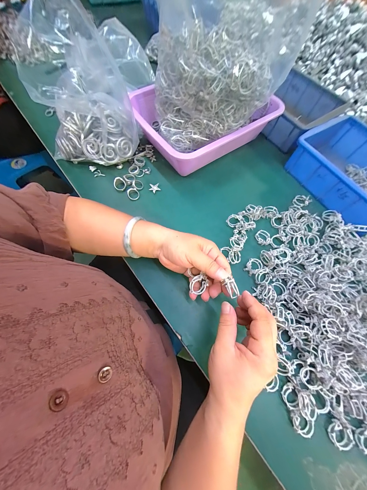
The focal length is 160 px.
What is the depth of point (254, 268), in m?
0.291
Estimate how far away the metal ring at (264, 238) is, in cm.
32.2
